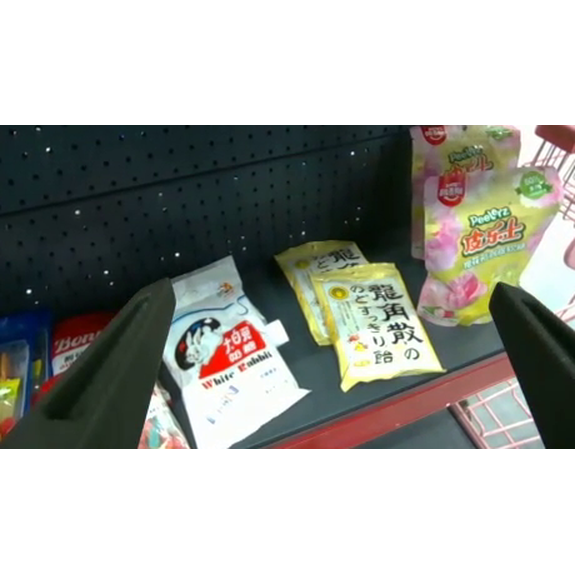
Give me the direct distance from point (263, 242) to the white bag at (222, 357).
8.4 inches.

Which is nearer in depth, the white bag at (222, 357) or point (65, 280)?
The white bag at (222, 357).

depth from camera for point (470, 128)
23.0 inches.

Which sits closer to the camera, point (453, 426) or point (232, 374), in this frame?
Point (232, 374).

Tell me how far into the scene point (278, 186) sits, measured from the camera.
22.5 inches.

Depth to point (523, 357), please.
4.2 inches.

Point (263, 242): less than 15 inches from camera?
No.

